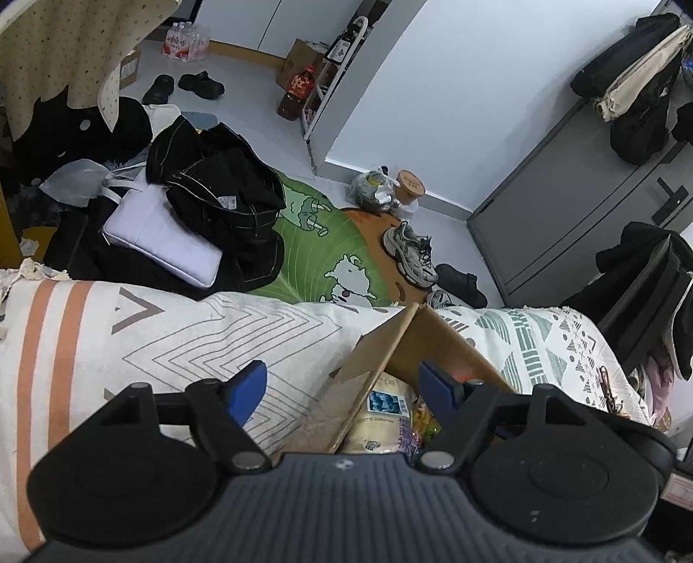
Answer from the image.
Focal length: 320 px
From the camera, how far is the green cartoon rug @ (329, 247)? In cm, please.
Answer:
99.5 cm
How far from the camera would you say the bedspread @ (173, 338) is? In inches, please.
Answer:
8.0 in
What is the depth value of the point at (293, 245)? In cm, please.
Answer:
93.3 cm
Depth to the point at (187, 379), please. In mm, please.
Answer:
195 mm
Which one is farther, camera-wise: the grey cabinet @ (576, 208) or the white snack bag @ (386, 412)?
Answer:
the grey cabinet
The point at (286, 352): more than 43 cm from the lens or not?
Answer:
no
